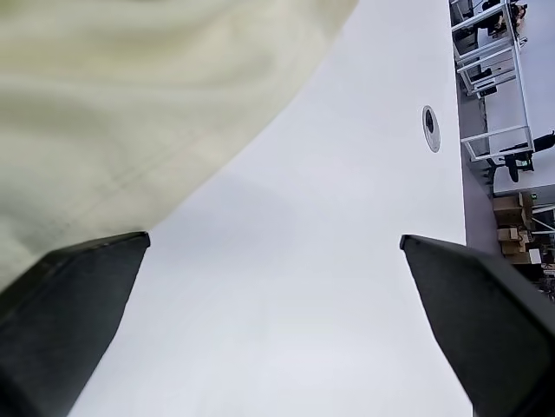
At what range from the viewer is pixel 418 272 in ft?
0.303

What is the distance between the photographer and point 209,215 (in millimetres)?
119

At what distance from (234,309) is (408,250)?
3.18 inches

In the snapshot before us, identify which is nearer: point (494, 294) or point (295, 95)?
point (494, 294)

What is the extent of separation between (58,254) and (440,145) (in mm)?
448

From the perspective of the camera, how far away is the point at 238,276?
0.423ft

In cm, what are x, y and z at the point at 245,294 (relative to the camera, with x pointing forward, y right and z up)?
(13.1, -1.5, -3.6)

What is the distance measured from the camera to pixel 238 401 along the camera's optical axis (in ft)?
0.401

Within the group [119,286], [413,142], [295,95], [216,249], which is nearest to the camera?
[119,286]

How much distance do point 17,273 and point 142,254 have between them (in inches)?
1.32

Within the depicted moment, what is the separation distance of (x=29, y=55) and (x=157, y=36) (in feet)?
0.145

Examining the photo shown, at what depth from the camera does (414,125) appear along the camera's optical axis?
0.324 metres

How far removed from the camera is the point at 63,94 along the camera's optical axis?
7.9cm

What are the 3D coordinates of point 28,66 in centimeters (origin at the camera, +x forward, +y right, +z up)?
(7.5, -7.2, 4.6)

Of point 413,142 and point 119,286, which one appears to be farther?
point 413,142

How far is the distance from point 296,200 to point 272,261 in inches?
1.69

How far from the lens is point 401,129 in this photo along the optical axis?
0.297 m

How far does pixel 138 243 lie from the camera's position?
0.092m

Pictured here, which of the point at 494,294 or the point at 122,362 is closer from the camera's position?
the point at 494,294

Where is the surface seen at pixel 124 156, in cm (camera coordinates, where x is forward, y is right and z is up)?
(9.2, -5.3, 2.3)

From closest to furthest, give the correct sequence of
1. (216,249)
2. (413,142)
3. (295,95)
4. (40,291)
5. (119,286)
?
(40,291) < (119,286) < (216,249) < (295,95) < (413,142)

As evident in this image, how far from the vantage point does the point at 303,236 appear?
167mm
